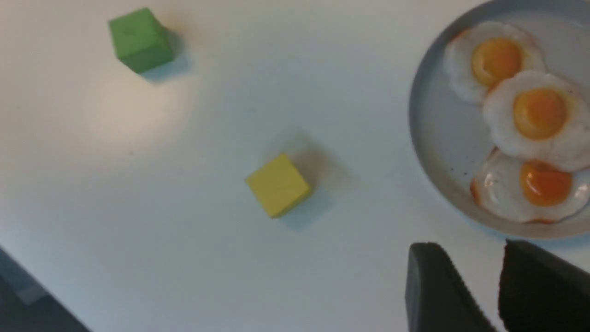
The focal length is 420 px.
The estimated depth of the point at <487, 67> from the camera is 327 mm.
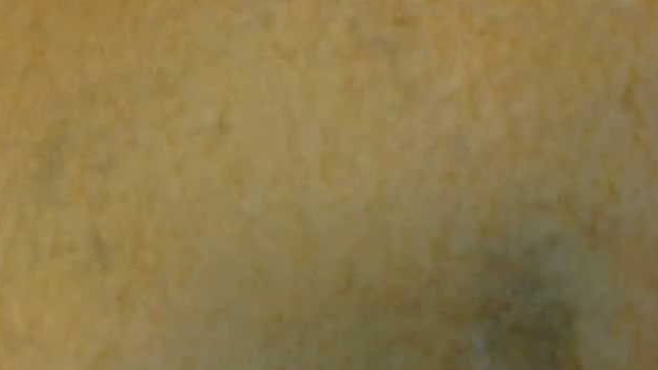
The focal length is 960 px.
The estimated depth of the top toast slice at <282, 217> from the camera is 114 mm.
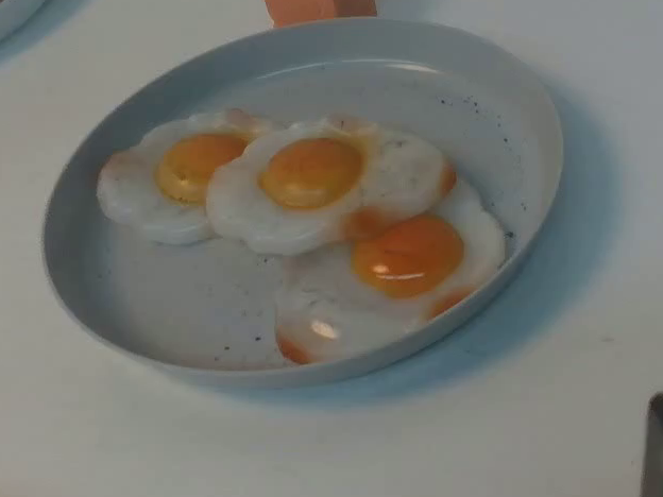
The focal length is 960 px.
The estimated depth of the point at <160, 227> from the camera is 355 mm.
